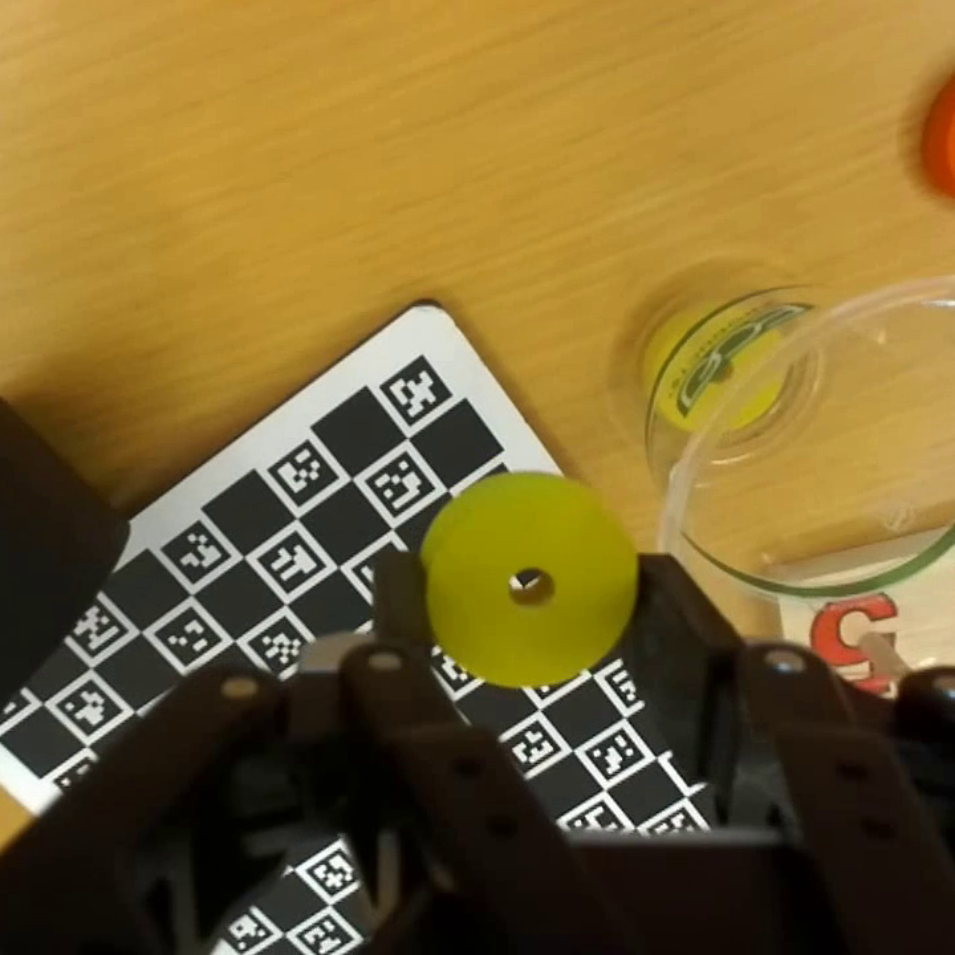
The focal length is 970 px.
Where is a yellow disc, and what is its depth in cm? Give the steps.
Position in the image: (527, 528)
Edge pixels: (519, 473), (543, 683)
Apparent size = √((543 - 519)² + (683 - 473)²) = 211 px
Real size ≈ 3.5 cm
Depth = focal length × real size / apparent size = 970 × 3.5 / 211 = 16.1 cm
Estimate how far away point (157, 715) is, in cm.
11.3
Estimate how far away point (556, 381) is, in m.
0.279
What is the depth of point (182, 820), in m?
0.097
